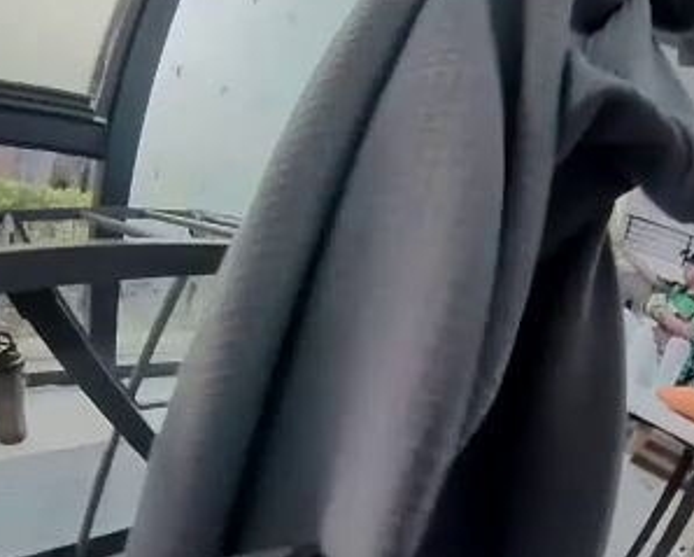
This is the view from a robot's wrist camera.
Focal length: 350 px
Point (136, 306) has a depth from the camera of 97 centimeters.
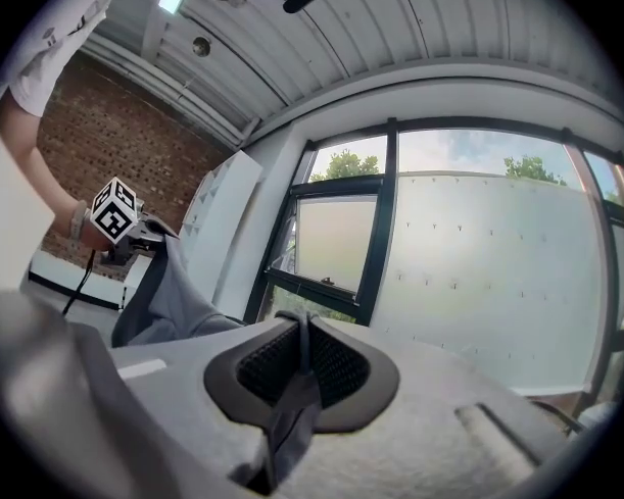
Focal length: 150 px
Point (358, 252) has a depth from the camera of 102 centimeters.
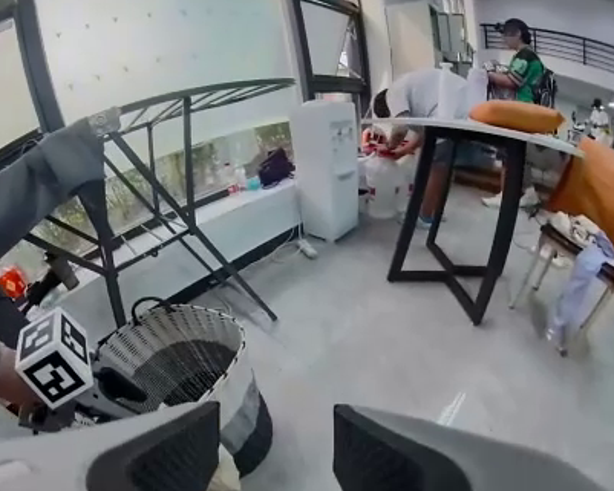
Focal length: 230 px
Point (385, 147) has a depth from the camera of 175 centimeters.
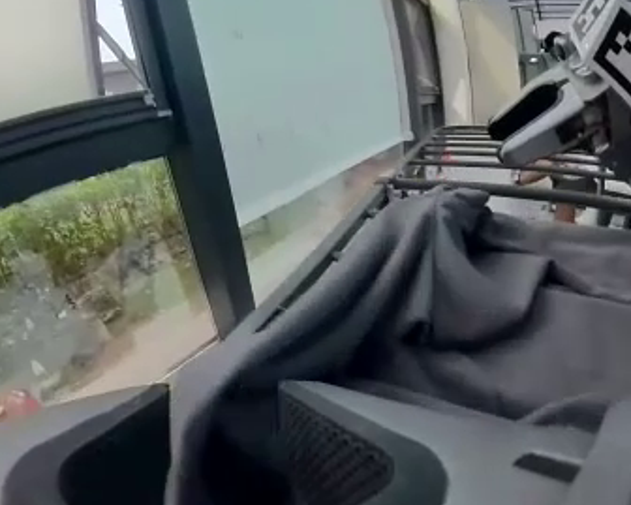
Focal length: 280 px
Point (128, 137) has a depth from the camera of 42 centimeters.
